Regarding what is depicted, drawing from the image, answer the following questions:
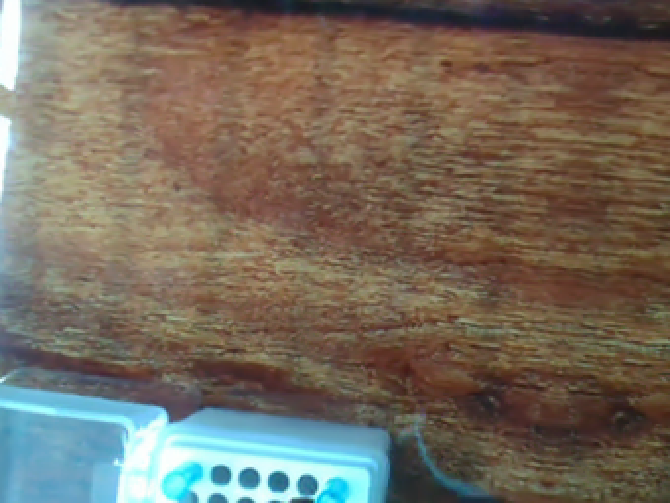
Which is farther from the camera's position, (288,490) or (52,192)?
(52,192)

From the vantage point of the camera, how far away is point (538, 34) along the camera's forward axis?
1.207 ft

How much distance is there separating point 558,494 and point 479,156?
14.5cm

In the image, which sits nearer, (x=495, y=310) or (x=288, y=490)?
(x=288, y=490)

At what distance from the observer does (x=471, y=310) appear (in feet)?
1.213

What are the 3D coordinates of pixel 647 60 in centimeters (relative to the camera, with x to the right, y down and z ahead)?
(12.9, -7.9, 36.2)

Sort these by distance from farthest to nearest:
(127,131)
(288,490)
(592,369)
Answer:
(127,131) > (592,369) > (288,490)

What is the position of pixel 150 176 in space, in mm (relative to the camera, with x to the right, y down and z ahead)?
(-78, -32, 388)

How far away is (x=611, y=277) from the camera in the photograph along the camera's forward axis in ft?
1.190

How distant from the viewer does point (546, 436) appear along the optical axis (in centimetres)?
36.5

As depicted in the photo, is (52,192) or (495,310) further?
(52,192)

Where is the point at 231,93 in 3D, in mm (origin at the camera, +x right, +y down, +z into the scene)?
(-44, -67, 384)

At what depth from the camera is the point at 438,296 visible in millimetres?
372

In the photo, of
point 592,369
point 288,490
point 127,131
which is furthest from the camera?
point 127,131

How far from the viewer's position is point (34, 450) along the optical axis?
1.282 feet

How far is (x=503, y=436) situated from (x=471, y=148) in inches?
4.78

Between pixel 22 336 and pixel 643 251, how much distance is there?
0.266 metres

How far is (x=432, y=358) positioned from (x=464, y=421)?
3.0 centimetres

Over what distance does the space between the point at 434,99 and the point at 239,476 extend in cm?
17.1

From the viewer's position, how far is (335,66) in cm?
37.9

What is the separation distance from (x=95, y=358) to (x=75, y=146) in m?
0.091

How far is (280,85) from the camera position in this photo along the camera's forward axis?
38.1 centimetres

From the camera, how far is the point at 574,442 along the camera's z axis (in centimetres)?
36.4
